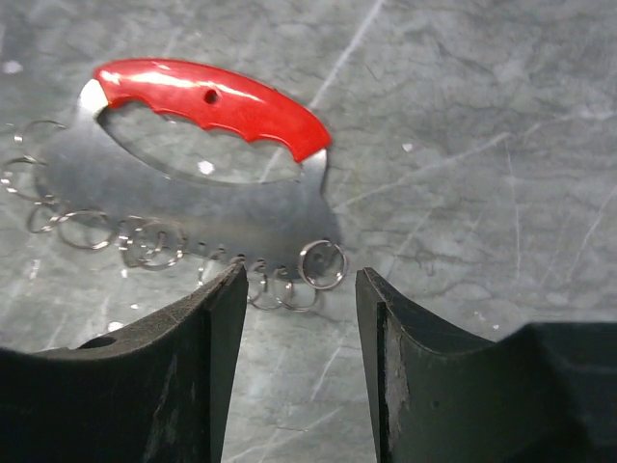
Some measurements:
Depth reading at point (246,82) (cm)? Return JSON. -> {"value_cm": 17.8}
Depth reading at point (50,281) (cm)? Return JSON. -> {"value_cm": 19.4}
Depth reading at point (502,350) (cm)? Return JSON. -> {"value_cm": 3.9}
Depth reading at point (223,227) (cm)? Return JSON. -> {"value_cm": 18.6}
Depth reading at point (64,267) (cm)? Return JSON. -> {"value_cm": 19.4}
Depth reading at point (132,69) (cm)? Return JSON. -> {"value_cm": 17.8}
Let me check the distance from point (132,69) to point (50,281). Report lengths in cm. Return JSON. -> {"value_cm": 11.5}
